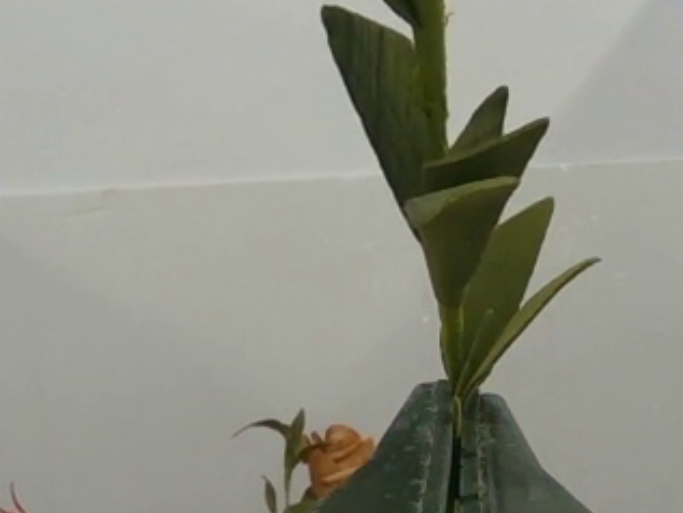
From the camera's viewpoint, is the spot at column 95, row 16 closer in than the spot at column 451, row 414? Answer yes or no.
no
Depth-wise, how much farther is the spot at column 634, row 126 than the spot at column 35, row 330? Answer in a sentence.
The extra depth of the spot at column 634, row 126 over the spot at column 35, row 330 is 0.217 m.
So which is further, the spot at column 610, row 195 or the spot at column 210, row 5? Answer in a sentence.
Comparing the spot at column 210, row 5 and the spot at column 610, row 195, the more distant object is the spot at column 610, row 195.
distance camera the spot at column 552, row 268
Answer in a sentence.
In this image, the depth of the spot at column 552, row 268 is roughly 0.843 m.
